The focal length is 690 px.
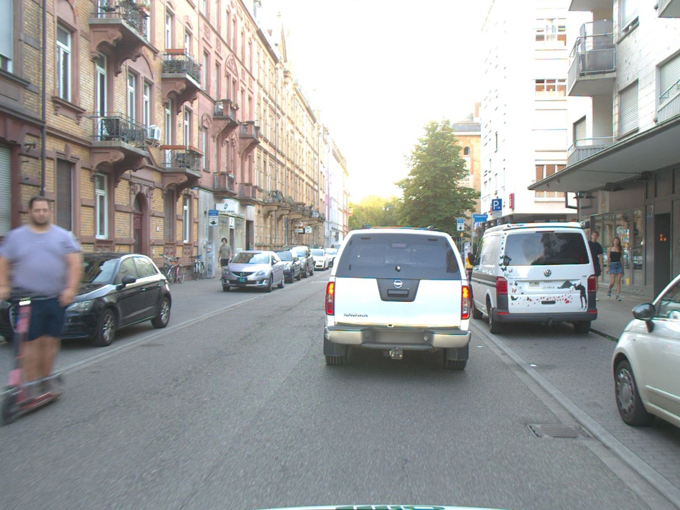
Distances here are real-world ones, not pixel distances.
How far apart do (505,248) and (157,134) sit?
57.4 ft

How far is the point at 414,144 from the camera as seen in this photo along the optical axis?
63.7 meters

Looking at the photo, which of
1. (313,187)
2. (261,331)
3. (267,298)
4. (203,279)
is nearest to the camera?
(261,331)

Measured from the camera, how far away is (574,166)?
19471 mm

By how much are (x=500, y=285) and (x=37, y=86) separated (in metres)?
12.9

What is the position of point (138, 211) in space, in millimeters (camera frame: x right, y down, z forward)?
(-7499, -1552, 25654)

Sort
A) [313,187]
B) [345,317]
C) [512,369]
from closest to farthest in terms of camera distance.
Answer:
[345,317], [512,369], [313,187]

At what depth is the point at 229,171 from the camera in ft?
121

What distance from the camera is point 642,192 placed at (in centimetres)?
1959

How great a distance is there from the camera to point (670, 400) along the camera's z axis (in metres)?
5.51

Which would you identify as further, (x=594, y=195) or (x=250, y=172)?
(x=250, y=172)

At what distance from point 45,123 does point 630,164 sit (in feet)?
50.6

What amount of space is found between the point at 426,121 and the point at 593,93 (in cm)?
3939

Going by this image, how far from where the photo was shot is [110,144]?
20954mm

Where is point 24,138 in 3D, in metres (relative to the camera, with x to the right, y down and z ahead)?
(-7.86, -2.76, 17.21)

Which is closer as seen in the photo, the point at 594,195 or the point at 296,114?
the point at 594,195

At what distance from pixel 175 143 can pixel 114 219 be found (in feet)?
23.8

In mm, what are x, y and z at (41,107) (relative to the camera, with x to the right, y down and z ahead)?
(-7820, -3681, 18123)

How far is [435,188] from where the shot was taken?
198 feet

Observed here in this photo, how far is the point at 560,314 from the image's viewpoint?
1207cm

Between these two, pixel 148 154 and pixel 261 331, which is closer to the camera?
pixel 261 331

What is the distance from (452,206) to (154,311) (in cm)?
4960

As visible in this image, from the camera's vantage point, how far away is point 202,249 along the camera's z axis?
33216 mm
